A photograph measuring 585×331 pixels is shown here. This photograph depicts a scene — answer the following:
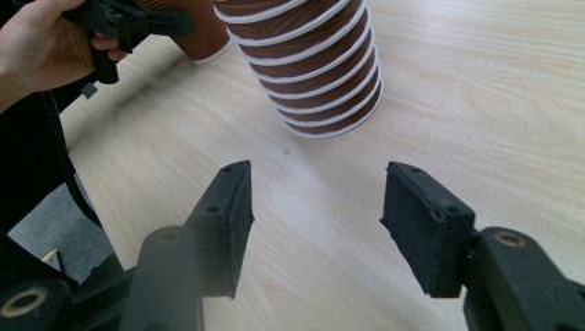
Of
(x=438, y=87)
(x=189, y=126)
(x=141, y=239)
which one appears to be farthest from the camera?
(x=189, y=126)

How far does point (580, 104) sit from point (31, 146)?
157.6 centimetres

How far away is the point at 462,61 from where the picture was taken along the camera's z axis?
218 mm

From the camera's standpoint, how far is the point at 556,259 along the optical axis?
0.136m

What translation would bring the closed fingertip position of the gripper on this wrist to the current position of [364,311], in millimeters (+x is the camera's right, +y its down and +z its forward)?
(29, 69, 42)

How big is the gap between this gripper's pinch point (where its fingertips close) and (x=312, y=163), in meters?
0.107

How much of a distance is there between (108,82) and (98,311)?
0.378 metres

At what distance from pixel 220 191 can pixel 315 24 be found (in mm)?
113

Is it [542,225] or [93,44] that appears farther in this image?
[93,44]

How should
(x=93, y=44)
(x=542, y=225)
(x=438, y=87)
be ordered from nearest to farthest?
(x=542, y=225)
(x=438, y=87)
(x=93, y=44)

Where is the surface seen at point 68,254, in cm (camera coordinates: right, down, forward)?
(-98.1, 39.2, 130.4)

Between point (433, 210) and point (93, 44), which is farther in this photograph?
point (93, 44)

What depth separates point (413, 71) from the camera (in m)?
0.231

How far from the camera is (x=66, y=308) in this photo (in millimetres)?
52

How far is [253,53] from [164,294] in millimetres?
154

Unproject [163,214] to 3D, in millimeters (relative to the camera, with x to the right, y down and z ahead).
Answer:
(-107, 41, 250)

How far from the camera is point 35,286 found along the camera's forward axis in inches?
2.12

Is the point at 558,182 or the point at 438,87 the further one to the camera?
the point at 438,87

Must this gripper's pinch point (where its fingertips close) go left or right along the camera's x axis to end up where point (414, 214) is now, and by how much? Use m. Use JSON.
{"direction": "right", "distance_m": 0.026}

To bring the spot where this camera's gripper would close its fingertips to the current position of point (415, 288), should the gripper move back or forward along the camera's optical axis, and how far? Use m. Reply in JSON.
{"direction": "forward", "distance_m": 0.039}

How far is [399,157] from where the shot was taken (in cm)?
19.5

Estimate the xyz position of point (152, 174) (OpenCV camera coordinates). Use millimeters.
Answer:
(-134, 9, 287)

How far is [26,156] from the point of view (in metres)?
1.197

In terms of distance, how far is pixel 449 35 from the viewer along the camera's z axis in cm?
23.7

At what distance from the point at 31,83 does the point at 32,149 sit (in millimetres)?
1180

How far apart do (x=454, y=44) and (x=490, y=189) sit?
0.414 ft

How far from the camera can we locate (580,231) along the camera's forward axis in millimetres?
139
